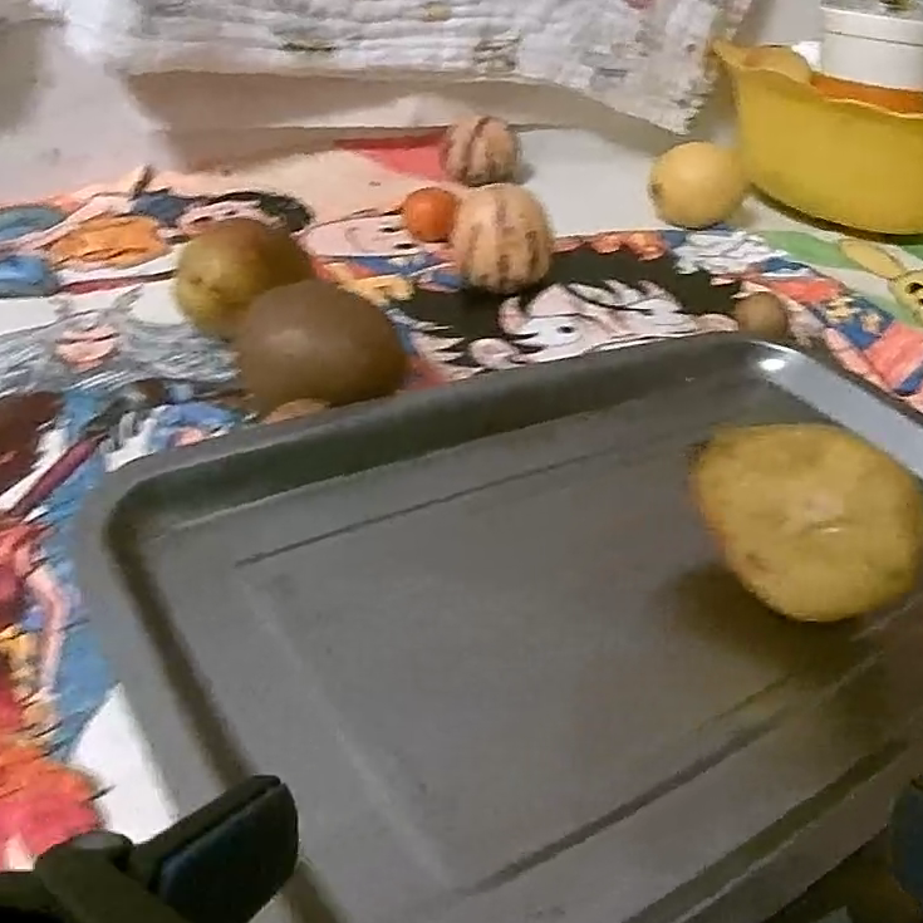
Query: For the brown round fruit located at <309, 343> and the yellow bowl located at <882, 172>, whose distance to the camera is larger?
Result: The yellow bowl
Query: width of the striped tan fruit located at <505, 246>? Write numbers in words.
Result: Two inches
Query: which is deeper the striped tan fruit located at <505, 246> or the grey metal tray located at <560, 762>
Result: The striped tan fruit
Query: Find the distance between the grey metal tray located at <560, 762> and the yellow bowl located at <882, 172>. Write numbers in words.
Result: Nineteen inches
